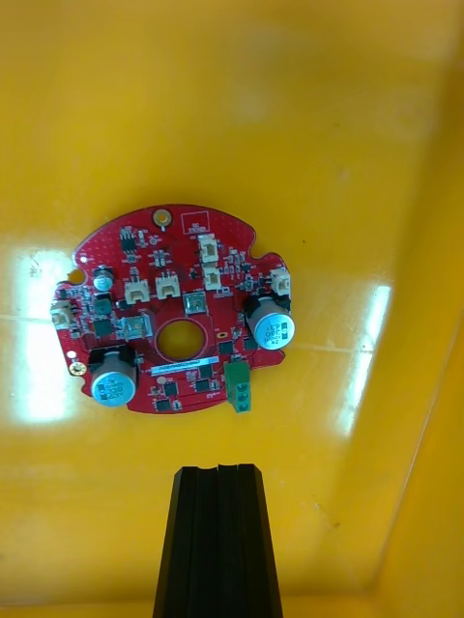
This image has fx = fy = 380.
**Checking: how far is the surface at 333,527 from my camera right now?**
0.207 meters

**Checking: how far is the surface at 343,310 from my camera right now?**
0.170 meters

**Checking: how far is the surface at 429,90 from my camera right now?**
0.150 meters

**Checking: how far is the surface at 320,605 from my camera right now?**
0.216 meters

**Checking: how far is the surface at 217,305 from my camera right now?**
0.148 meters

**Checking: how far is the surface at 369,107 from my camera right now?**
0.148 meters

